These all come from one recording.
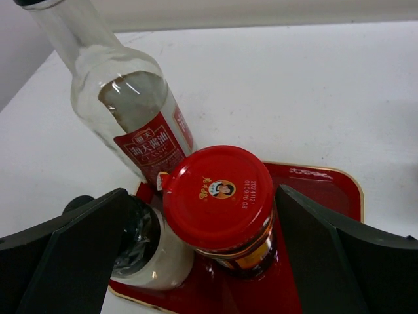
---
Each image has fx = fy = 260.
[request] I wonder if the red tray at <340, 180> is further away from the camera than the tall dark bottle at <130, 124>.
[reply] yes
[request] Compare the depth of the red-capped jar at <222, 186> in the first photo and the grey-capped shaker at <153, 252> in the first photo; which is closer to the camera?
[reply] red-capped jar
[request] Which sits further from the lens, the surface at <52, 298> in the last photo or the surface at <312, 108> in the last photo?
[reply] surface at <312, 108> in the last photo
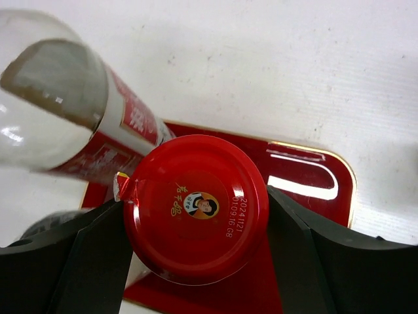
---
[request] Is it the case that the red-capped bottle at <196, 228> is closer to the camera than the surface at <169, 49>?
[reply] yes
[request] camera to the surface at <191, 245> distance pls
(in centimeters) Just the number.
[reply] 10.4
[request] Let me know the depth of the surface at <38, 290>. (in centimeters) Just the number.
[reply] 6.2
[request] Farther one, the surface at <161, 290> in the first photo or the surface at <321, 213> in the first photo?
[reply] surface at <161, 290> in the first photo
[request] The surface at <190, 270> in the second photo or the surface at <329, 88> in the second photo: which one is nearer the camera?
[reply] surface at <190, 270> in the second photo
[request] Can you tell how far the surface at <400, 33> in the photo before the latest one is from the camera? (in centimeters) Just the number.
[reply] 36.9
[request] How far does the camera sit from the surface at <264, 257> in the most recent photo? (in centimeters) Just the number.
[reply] 23.2
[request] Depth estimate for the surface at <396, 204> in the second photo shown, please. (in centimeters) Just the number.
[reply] 22.6
